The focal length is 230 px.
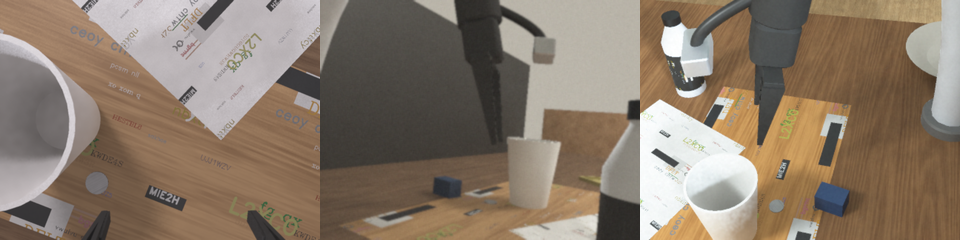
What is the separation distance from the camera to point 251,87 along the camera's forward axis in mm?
228

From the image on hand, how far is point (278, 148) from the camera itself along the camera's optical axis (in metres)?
0.23

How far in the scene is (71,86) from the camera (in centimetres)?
13.1

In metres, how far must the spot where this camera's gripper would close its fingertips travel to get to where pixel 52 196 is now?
0.15

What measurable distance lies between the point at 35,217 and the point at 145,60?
186 mm

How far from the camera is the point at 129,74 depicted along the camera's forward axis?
0.23 metres

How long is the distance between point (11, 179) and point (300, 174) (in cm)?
24.7

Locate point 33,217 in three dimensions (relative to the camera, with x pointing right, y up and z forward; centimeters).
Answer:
(-12.3, -9.4, 22.7)

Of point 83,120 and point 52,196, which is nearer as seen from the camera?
point 83,120

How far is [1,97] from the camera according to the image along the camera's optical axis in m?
0.17

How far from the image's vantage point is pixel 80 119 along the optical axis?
0.13m

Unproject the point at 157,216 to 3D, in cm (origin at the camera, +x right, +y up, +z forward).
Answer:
(-0.3, -9.4, 22.9)

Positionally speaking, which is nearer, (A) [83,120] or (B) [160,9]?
(A) [83,120]

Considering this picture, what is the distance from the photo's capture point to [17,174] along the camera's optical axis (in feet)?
0.52

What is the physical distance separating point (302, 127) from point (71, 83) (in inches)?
8.42

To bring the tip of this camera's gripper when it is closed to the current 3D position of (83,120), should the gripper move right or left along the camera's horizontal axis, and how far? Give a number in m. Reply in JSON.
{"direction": "left", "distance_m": 0.056}

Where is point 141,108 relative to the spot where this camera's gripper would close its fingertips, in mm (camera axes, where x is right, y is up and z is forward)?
(-28, 62, 102)

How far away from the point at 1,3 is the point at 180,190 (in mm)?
248

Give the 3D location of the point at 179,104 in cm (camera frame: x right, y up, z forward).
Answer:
(1.9, 1.5, 22.7)

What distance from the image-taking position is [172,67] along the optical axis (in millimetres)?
226

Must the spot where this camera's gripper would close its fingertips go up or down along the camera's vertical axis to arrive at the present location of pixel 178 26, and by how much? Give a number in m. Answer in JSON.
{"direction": "up", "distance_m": 0.141}

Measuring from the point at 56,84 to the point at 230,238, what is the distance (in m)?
0.22

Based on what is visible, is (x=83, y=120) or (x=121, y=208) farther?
(x=121, y=208)

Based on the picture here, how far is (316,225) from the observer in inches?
9.10

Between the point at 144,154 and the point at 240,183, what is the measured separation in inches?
3.86
